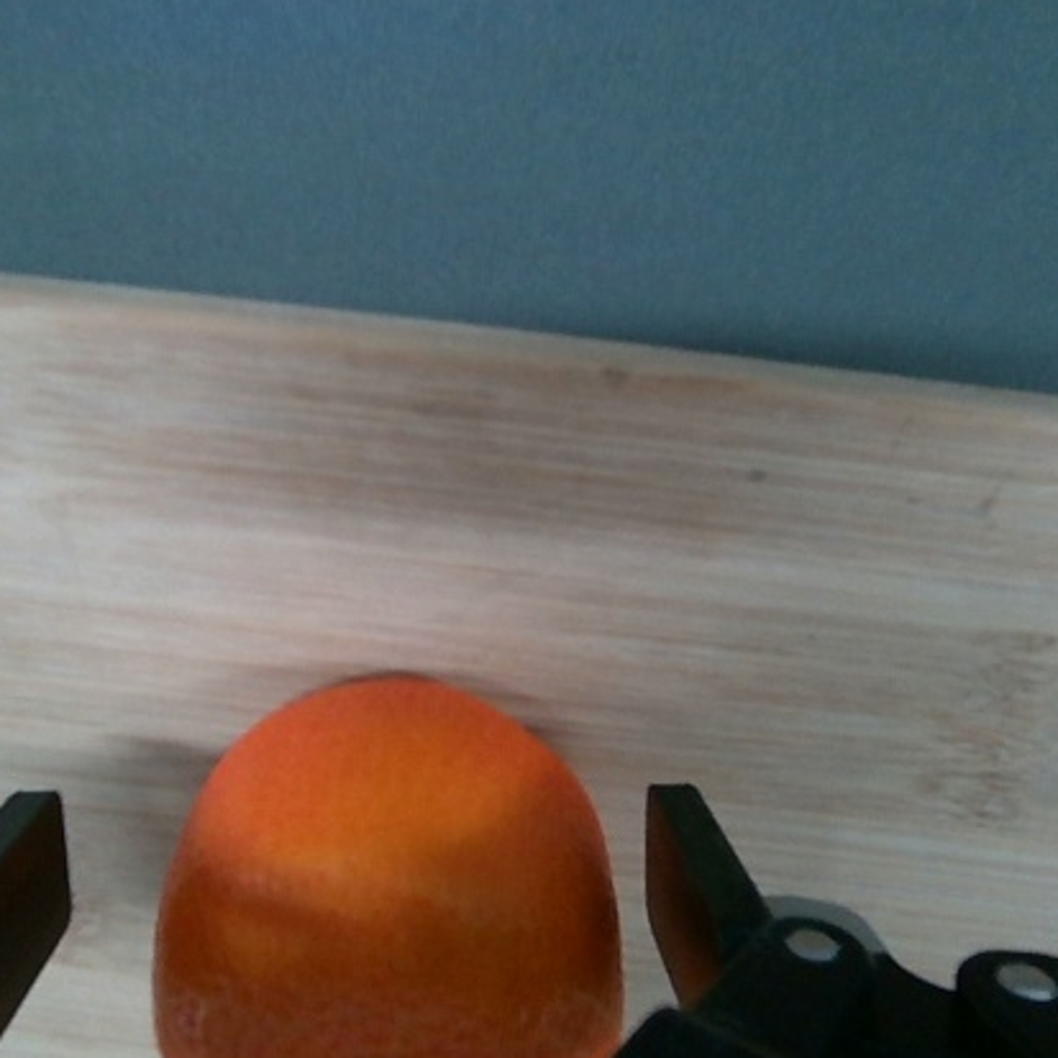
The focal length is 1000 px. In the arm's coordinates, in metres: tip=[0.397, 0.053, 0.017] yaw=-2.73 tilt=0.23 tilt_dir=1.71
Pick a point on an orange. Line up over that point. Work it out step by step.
Orange: at (390, 895)
Spot straight below the gripper: (367, 811)
Offset right in the image ~ 0.009 m
Offset up in the image ~ 0.020 m, after correcting for the viewing angle (in raw pixels, the point is below the landing spot)
Image right, in the arm's axes = (cos(yaw), sin(yaw)) = (cos(-2.73), sin(-2.73)) = (-0.916, -0.400)
Image up, in the arm's axes = (-sin(yaw), cos(yaw)) = (0.400, -0.916)
Move = offset right * image right + offset up * image up = 0.009 * (-0.916, -0.400) + 0.020 * (0.400, -0.916) = (0.000, -0.022) m
Goal = tip + move = (0.397, 0.053) + (0.000, -0.022) = (0.397, 0.031) m
Distance to move = sqrt(0.000**2 + (-0.022)**2) = 0.022 m
Lined up before moving (within 0.02 m)? 0.022 >= 0.02, so no
